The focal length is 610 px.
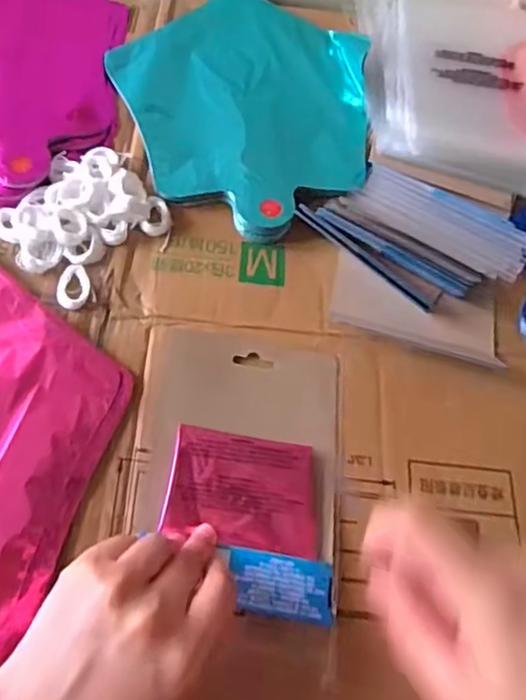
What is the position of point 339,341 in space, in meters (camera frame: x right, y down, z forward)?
(0.052, -0.010, 0.439)

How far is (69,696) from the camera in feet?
1.021

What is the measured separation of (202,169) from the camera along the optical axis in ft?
1.480

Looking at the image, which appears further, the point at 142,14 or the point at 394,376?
the point at 142,14

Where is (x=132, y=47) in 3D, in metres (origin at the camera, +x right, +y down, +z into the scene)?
(-0.115, -0.268, 0.487)

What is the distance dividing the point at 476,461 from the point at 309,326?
5.22 inches

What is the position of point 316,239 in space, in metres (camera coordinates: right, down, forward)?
(0.040, -0.085, 0.454)

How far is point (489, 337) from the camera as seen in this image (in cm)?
45.4

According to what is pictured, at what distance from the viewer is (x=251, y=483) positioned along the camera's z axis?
40.1 cm

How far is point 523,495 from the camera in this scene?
43.3cm

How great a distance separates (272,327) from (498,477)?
0.168m

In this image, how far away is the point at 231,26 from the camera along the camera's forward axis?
0.503m

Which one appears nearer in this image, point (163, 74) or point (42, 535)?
point (42, 535)

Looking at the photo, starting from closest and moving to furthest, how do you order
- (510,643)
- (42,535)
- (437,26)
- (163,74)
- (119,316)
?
(510,643)
(42,535)
(119,316)
(163,74)
(437,26)

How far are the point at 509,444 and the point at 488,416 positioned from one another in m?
0.020

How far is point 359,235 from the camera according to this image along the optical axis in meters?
0.438

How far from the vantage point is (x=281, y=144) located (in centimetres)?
46.9

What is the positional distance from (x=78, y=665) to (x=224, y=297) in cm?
22.4

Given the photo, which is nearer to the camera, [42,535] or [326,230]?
[42,535]

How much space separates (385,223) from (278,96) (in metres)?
0.149

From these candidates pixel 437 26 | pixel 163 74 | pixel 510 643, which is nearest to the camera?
pixel 510 643

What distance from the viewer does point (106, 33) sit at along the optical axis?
49.3 centimetres

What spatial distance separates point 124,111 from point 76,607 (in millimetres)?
353
